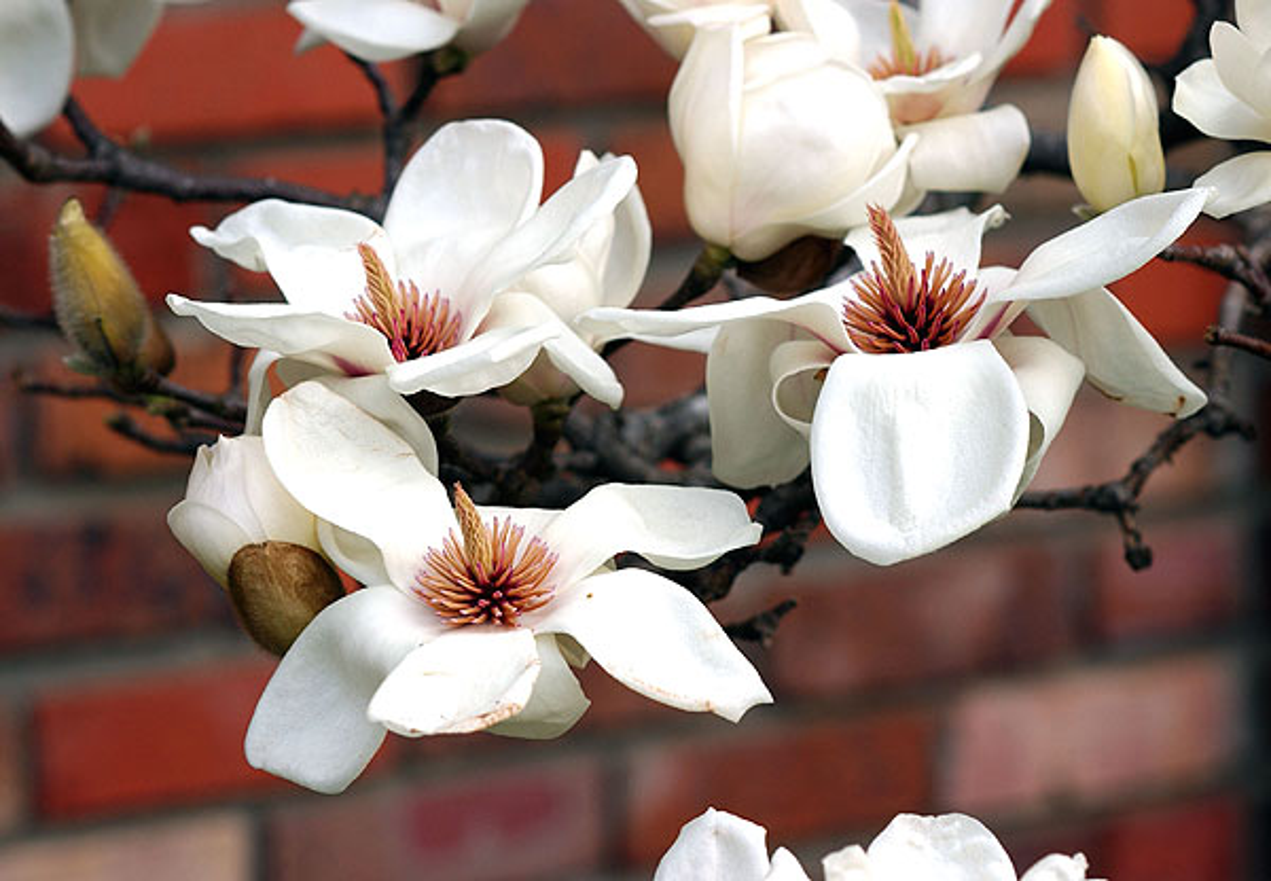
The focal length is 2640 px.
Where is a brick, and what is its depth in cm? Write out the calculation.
Pixel: (916, 619)
Edge pixels: (776, 640), (1068, 598)
Span in the image = √((1068 - 776)² + (640 - 598)²) = 295 px
Real span ≈ 17.9 cm
Distance from the camera = focal length × real span / span in the image = 2640 × 17.9 / 295 = 160.2 cm
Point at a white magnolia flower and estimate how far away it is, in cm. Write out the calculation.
Pixel: (928, 369)
Edge pixels: (712, 433), (1200, 208)
Span in the image = √((1200 - 712)² + (433 - 208)²) = 537 px
Real span ≈ 12.9 cm
Distance from the camera = focal length × real span / span in the image = 2640 × 12.9 / 537 = 63.4 cm
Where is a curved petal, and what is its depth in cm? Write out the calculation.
Pixel: (657, 642)
Edge pixels: (562, 591), (770, 702)
Span in the image = √((770 - 562)² + (702 - 591)²) = 236 px
Real span ≈ 5.5 cm
Distance from the camera = focal length × real span / span in the image = 2640 × 5.5 / 236 = 61.5 cm
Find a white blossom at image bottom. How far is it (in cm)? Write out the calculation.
Pixel: (479, 602)
Edge pixels: (323, 610), (721, 627)
Span in the image = √((721 - 323)² + (627 - 610)²) = 398 px
Real span ≈ 9.5 cm
Distance from the camera = focal length × real span / span in the image = 2640 × 9.5 / 398 = 63.0 cm
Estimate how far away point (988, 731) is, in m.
1.631
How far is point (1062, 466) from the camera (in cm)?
161.3
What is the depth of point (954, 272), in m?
0.679
